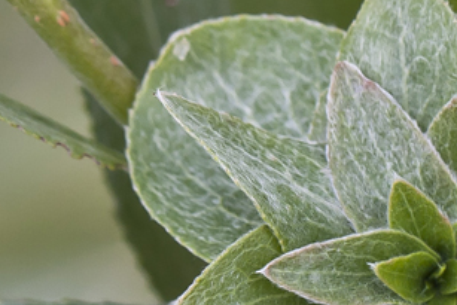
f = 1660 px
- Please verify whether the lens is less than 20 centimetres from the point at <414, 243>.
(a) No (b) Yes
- (b)
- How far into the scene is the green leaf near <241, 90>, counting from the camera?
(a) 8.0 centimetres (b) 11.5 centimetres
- (b)
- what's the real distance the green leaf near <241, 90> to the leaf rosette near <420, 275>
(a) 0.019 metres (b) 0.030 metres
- (a)
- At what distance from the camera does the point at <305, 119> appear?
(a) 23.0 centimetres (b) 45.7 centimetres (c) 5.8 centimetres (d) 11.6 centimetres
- (d)
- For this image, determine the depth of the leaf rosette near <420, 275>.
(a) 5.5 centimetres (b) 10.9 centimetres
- (b)
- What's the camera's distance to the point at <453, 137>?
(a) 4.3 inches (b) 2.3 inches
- (a)
